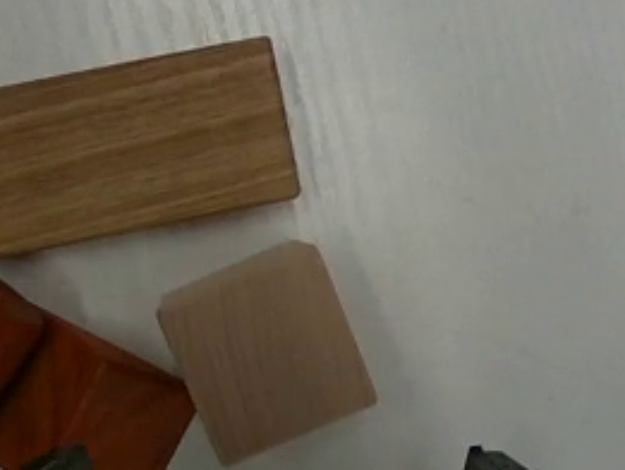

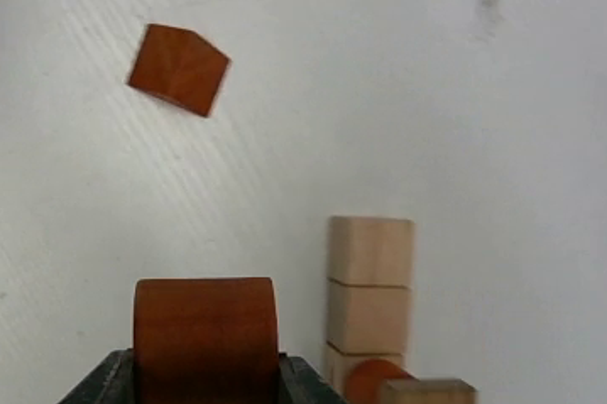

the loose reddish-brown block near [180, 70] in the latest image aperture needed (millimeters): 40
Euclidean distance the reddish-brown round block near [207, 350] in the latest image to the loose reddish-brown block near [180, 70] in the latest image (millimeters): 177
